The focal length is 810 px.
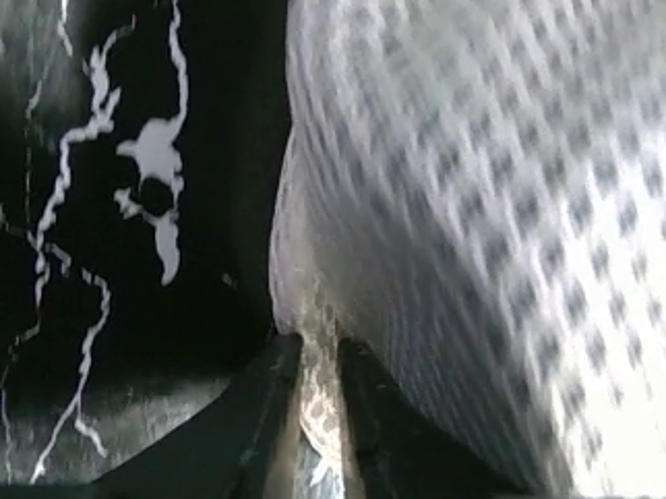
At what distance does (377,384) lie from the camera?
117 mm

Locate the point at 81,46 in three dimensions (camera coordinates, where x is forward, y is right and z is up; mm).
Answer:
(106, -33, 27)

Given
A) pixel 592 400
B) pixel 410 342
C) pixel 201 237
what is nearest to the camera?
pixel 592 400

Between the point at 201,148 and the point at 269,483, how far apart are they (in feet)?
0.167

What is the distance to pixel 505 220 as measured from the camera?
9.2cm

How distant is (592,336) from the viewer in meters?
0.090

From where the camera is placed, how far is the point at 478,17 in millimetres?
104

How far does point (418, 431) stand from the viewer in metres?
0.100

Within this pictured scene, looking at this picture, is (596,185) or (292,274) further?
(292,274)

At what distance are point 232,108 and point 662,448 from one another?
7.7 cm

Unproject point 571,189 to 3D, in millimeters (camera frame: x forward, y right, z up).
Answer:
(92, 27, 7)

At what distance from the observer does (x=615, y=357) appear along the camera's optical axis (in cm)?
9.0

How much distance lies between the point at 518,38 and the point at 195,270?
62mm

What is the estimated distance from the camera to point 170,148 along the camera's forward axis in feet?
0.395

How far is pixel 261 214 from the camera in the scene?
137 millimetres

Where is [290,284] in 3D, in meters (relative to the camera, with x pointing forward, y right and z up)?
(0.143, -0.008, -0.006)

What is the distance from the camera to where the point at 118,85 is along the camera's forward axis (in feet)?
0.366

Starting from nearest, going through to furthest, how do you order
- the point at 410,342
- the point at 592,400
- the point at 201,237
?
the point at 592,400 < the point at 410,342 < the point at 201,237

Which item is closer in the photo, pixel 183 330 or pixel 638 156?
pixel 638 156

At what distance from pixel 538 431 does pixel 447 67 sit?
0.045 m

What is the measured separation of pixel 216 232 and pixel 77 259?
24mm

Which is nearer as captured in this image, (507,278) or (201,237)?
(507,278)

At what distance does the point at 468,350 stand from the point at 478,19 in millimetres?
42
